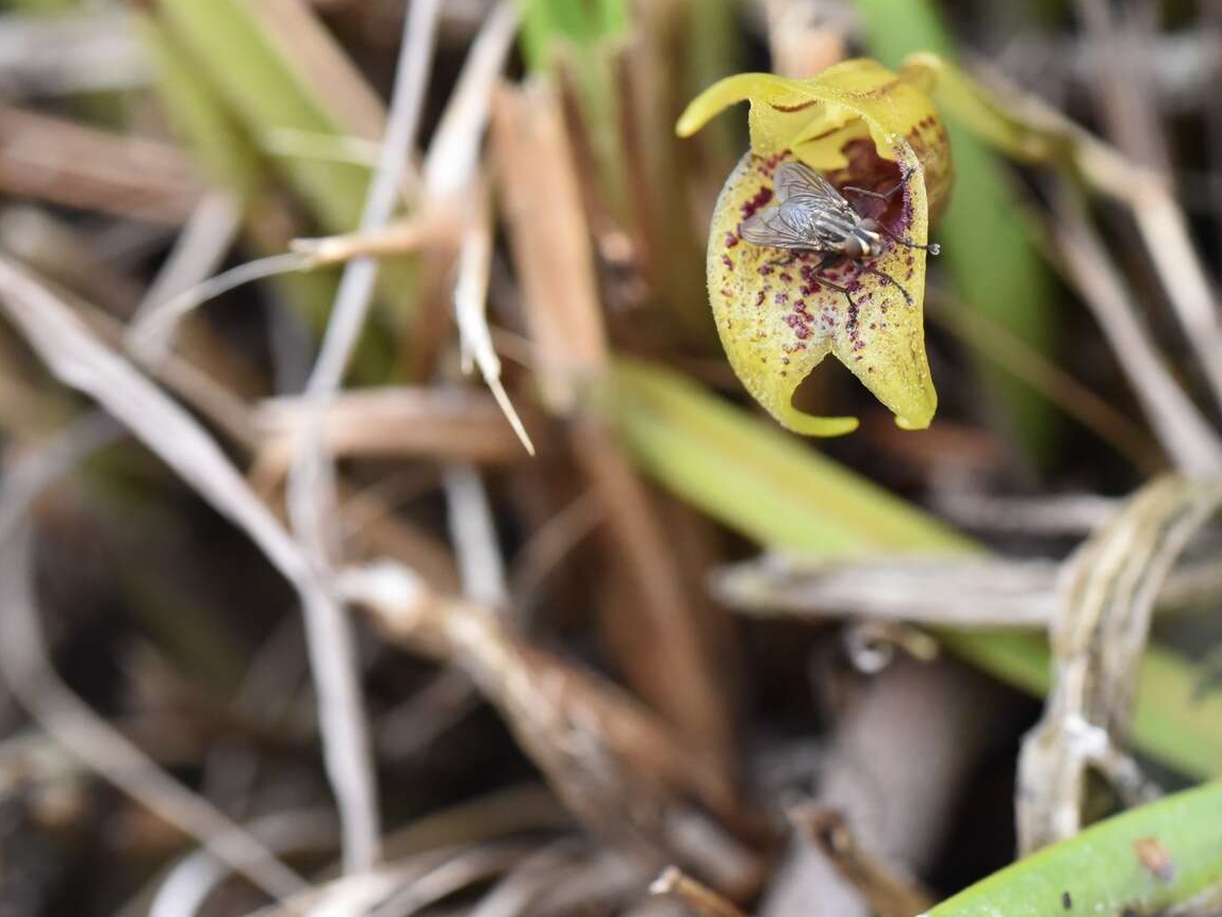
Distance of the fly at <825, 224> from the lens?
Roughly 8 cm.

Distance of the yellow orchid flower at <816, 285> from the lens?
Roughly 8 cm.

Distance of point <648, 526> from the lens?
Roughly 12 cm.

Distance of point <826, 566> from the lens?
Roughly 11 cm.

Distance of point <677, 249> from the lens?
Roughly 12 cm.

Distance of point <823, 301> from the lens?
Roughly 8 cm.

